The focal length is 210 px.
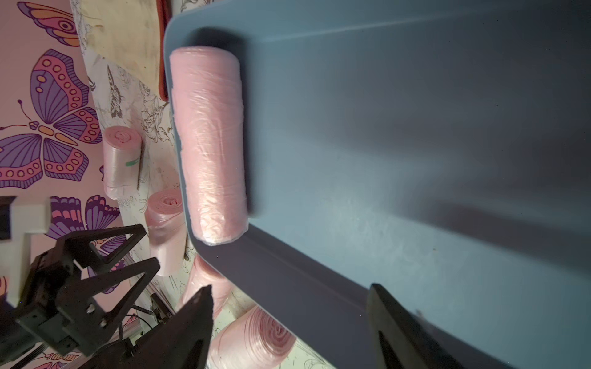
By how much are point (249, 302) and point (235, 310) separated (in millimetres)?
42

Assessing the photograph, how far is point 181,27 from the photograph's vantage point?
0.142 meters

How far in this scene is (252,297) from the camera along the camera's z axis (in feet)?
0.530

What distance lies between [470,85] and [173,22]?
0.174 m

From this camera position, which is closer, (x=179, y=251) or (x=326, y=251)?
(x=326, y=251)

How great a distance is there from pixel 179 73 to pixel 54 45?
541mm

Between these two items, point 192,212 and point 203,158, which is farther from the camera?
point 192,212

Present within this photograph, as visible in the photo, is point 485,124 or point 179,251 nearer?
point 485,124

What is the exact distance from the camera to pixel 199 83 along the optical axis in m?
0.138

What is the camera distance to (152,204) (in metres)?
0.256

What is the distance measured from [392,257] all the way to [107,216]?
72.7cm

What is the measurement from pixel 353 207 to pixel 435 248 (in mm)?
48

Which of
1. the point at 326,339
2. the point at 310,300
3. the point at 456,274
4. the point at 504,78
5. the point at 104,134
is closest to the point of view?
the point at 504,78

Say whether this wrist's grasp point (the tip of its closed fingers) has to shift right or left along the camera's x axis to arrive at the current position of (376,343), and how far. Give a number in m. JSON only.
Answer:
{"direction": "right", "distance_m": 0.037}

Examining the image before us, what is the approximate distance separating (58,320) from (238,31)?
26.8 cm

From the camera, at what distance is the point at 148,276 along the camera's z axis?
217mm

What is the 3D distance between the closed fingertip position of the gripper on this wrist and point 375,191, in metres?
0.073

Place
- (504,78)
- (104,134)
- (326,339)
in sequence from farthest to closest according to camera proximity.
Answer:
(104,134) > (326,339) > (504,78)

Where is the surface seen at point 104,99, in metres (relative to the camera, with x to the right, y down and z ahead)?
(-0.357, -0.145, 0.397)

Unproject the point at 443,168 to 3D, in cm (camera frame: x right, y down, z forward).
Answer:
(7.5, -0.6, 10.2)

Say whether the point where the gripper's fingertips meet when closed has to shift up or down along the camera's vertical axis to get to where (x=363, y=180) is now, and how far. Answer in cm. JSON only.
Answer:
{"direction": "up", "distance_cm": 5.1}

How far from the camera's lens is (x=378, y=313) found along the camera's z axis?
0.293 ft

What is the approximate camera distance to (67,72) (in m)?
0.451

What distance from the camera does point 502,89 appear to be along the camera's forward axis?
8.4 cm

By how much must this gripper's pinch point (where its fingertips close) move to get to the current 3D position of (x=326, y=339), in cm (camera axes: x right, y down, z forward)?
(2.3, 4.5, 4.0)

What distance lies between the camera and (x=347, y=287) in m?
0.154

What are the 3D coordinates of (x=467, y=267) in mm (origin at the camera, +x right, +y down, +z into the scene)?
(90, 41, 106)
